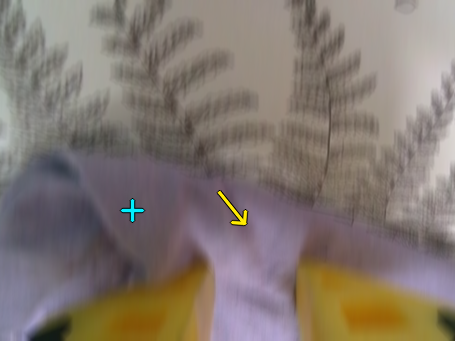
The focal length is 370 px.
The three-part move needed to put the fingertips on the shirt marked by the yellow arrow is 0.2 cm to the left, 2.0 cm up and 0.4 cm back.
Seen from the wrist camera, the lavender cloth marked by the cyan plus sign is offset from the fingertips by 2.4 cm to the left.
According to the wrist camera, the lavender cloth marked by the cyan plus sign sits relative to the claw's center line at 2.9 cm up.
